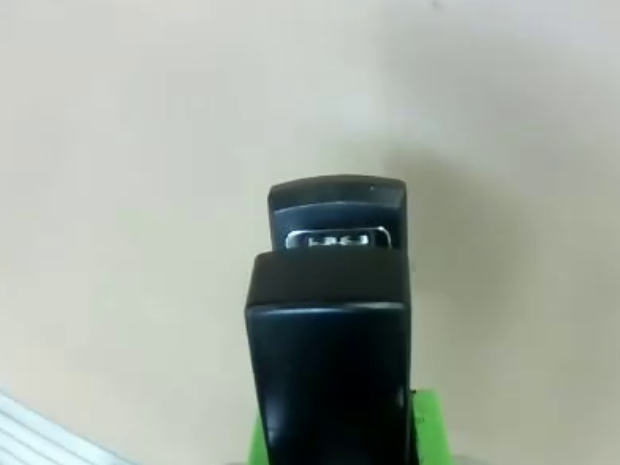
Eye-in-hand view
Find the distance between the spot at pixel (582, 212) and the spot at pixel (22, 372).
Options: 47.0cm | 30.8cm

30.8cm

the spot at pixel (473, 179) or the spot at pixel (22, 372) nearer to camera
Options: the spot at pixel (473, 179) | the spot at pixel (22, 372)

the spot at pixel (473, 179)

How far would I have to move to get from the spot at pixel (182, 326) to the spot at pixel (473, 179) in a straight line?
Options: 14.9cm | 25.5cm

14.9cm

